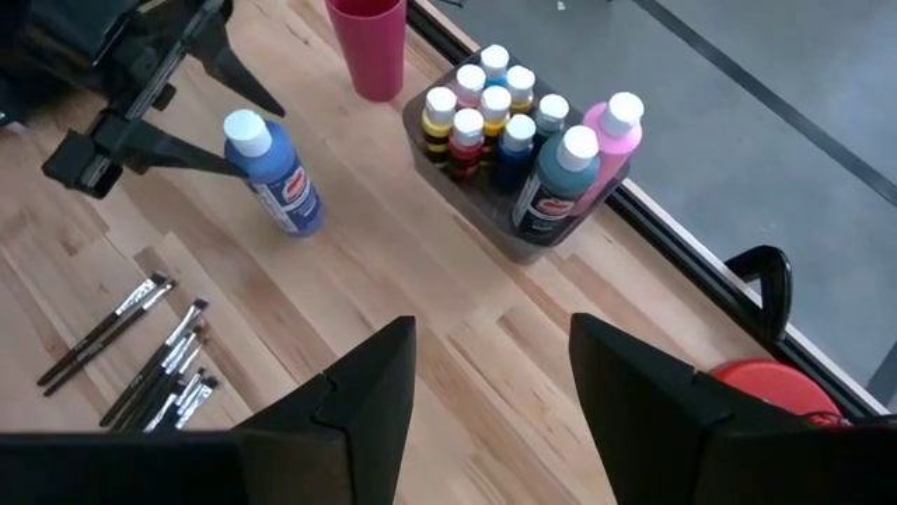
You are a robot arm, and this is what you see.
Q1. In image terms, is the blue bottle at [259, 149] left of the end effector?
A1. Yes

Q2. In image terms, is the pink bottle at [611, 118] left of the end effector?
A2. No

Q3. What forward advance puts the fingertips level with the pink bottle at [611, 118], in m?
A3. About 0.270 meters

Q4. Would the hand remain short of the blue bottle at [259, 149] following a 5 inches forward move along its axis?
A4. Yes

